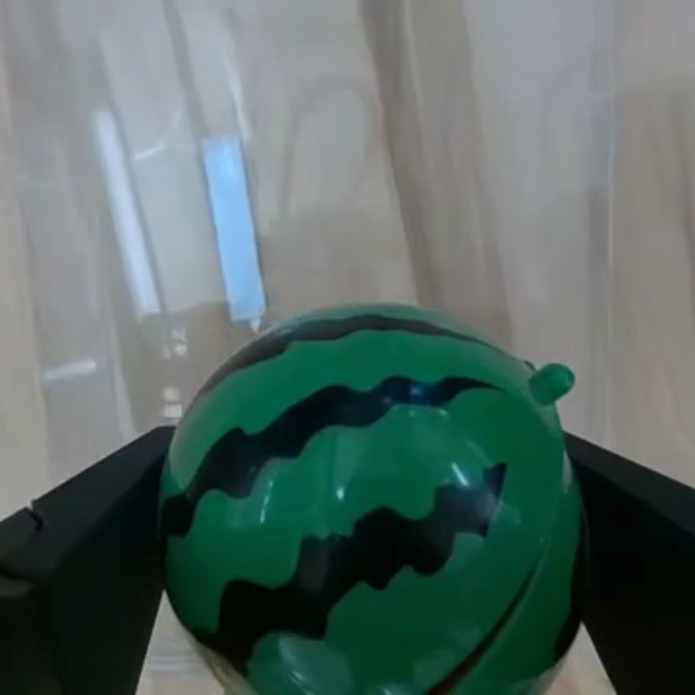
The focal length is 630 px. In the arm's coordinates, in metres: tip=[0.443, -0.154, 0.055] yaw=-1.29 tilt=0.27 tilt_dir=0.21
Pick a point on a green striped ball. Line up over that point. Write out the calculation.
Green striped ball: pixel (375, 504)
Going straight down, the gripper lands at: (367, 462)
Error right in the image ~ -0.004 m
Error up in the image ~ 0.007 m (as if seen from straight overhead; perspective puts the point's pixel below the landing spot)
Image right, in the arm's axes = (cos(yaw), sin(yaw)) = (cos(-1.29), sin(-1.29)) = (0.277, -0.961)
Image up, in the arm's axes = (-sin(yaw), cos(yaw)) = (0.961, 0.277)
Move = error right * image right + error up * image up = -0.004 * (0.277, -0.961) + 0.007 * (0.961, 0.277) = (0.006, 0.006) m
Goal = tip + move = (0.443, -0.154) + (0.006, 0.006) = (0.449, -0.148) m
Distance to move = sqrt(0.006**2 + 0.006**2) = 0.008 m
Lined up to begin with (within 0.02 m)? 0.008 < 0.02, so yes
